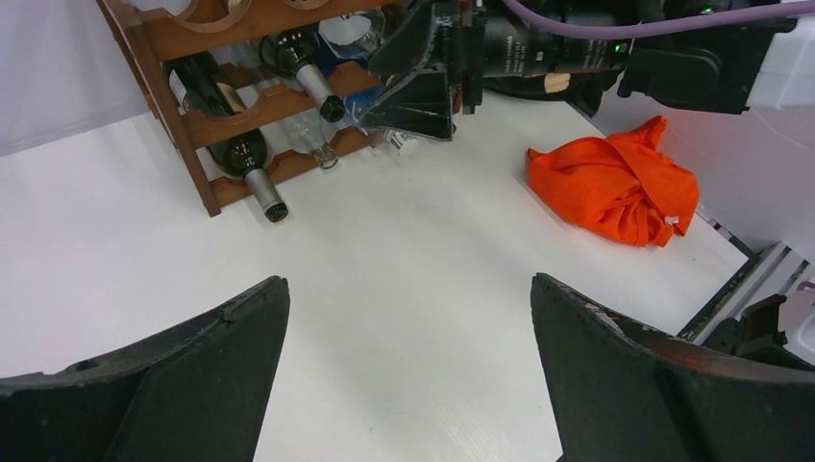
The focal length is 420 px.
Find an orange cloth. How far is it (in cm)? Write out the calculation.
Location: (609, 183)
Opposite edges: (602, 139), (628, 243)
Apparent span = √((628 − 602)² + (243 − 139)²) = 107 px
Actual span ≈ 15.5 cm
Depth = focal length × actual span / apparent span = 420 × 15.5 / 107 = 60.8 cm
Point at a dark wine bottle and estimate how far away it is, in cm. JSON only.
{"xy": [289, 47], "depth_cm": 46.7}
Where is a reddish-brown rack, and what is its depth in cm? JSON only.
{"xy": [157, 36], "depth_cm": 34.5}
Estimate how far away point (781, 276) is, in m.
0.623
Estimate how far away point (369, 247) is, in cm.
54.9
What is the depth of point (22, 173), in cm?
53.5
